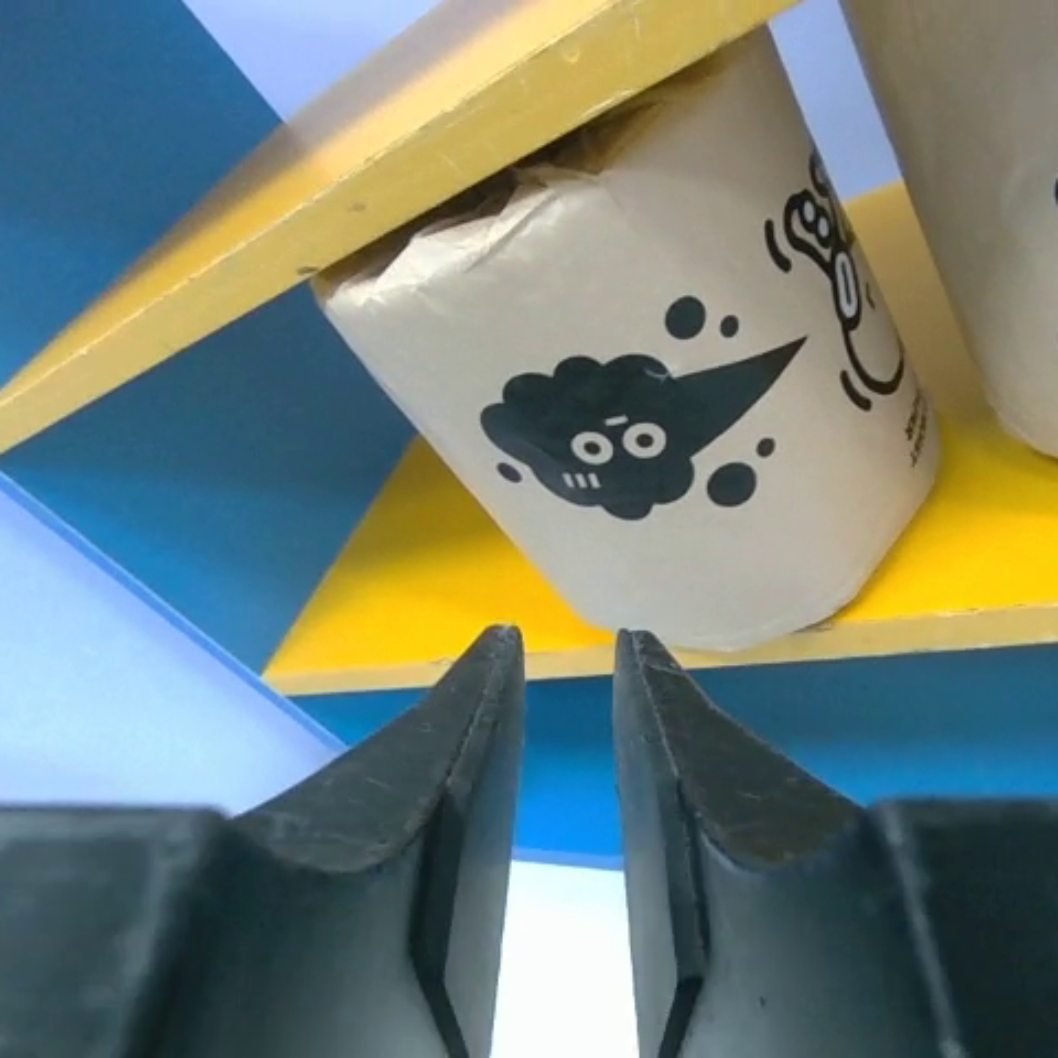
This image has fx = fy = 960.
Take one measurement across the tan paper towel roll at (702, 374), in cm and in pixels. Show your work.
Actual span ≈ 9.5 cm
Edges: (480, 500), (870, 280)
Span in the image = √((870 − 480)² + (500 − 280)²) = 448 px
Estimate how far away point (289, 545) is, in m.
0.389
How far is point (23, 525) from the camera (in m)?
0.442
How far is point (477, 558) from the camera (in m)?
0.329
